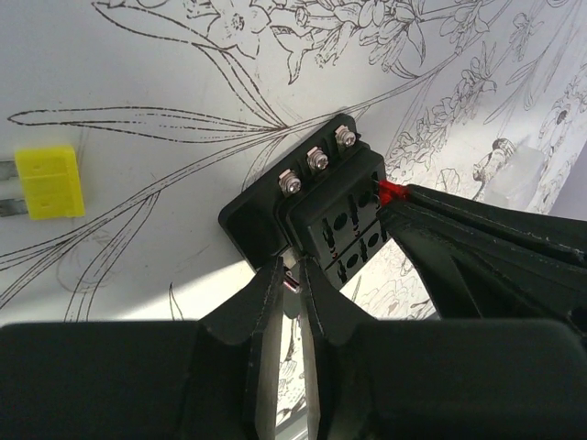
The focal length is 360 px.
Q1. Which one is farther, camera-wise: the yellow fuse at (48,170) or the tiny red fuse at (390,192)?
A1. The tiny red fuse

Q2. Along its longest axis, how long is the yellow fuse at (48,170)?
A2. 1.8cm

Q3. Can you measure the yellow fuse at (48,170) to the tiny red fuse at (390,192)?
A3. 11.7cm

